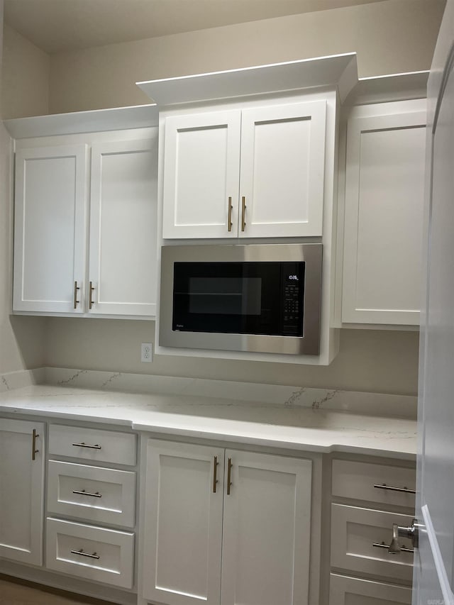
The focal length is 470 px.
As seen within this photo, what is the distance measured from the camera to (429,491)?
76 centimetres

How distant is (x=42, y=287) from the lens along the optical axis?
254cm

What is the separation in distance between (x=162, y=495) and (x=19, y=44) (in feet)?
8.43

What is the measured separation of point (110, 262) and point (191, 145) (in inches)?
29.2

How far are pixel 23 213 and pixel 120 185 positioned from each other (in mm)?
623

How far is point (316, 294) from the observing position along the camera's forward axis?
6.27 ft

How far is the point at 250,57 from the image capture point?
249 cm

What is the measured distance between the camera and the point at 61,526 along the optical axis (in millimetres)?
2176

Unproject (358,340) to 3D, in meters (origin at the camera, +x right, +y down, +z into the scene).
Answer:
(0.65, 0.19, 2.31)

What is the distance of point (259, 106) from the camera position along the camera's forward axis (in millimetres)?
2010

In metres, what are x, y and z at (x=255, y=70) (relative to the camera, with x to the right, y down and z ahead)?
(0.12, -0.96, 1.92)

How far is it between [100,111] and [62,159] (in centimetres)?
36

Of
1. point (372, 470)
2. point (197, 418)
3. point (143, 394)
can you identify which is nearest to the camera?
point (372, 470)

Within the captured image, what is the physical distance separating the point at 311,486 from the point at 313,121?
145 cm

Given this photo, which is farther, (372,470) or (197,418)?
(197,418)

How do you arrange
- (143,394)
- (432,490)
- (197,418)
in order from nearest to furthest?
(432,490) < (197,418) < (143,394)

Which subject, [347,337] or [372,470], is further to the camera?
[347,337]

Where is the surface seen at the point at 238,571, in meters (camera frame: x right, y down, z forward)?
(0.05, 1.07, 1.85)

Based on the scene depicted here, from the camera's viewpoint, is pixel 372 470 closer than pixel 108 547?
Yes

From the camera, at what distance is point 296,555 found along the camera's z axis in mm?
1771

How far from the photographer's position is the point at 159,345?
2164 mm

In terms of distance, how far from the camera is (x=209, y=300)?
81.9 inches

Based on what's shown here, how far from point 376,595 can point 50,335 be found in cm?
222
